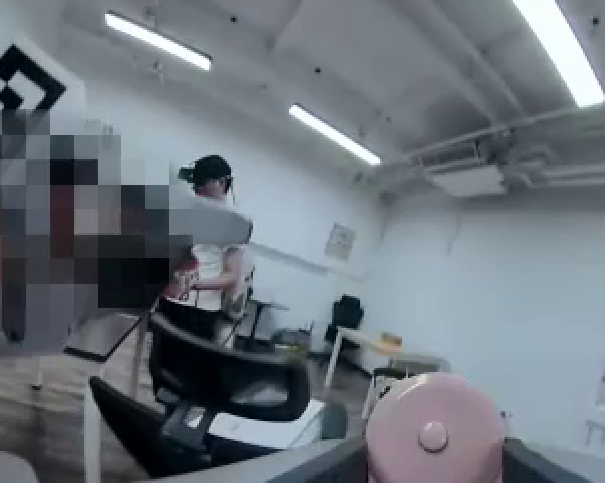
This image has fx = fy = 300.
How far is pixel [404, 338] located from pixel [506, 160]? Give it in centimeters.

267.1 cm.

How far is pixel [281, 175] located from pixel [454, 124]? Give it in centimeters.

260.8 cm.

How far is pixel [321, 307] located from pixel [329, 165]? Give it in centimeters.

232.4 cm.

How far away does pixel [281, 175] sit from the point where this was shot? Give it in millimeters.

4821 mm.

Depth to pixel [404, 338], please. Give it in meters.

3.830 m.

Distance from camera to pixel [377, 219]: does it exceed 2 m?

Yep.

